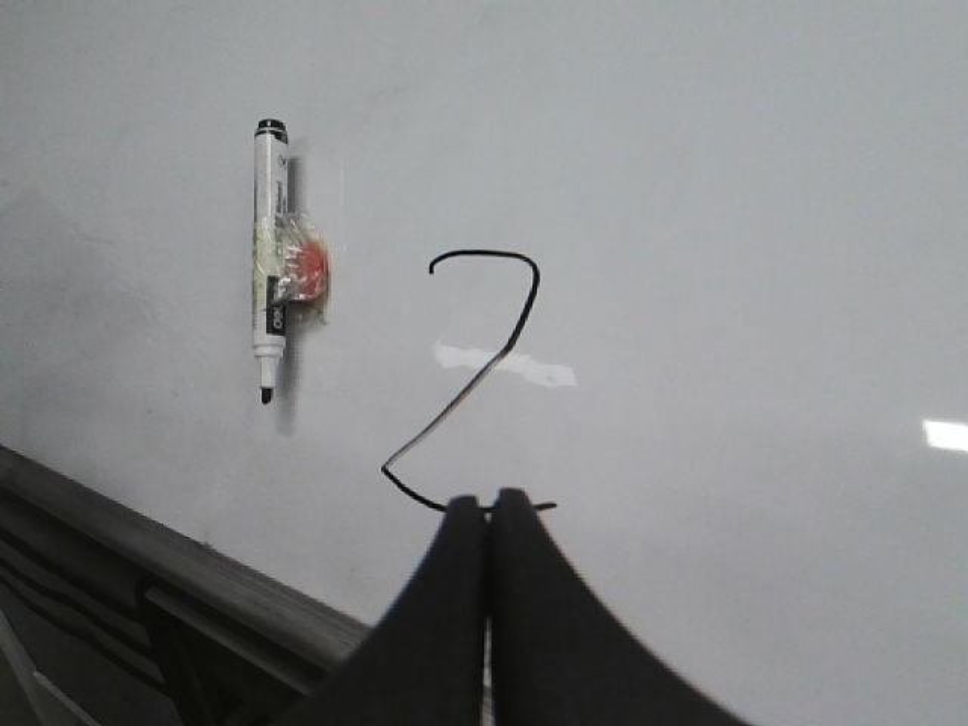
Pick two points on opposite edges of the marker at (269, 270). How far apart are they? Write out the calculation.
Actual span: about 13.5 cm
Edges: (268, 401), (271, 120)
Span in the image = sqrt((271 - 268)^2 + (401 - 120)^2) = 281 px
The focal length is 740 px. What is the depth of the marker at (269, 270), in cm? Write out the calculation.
Depth = focal length * actual span / span in the image = 740 * 13.5 / 281 = 35.6 cm
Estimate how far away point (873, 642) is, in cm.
21.3
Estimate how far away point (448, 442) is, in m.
0.303
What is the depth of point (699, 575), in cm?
24.1
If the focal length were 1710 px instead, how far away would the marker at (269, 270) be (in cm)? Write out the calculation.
Depth = focal length * actual span / span in the image = 1710 * 13.5 / 281 = 82.2 cm
